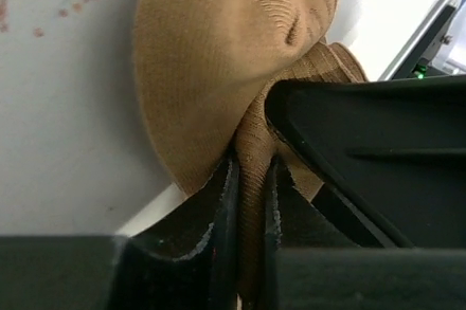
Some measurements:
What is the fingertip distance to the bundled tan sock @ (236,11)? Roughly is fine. 0.07 m
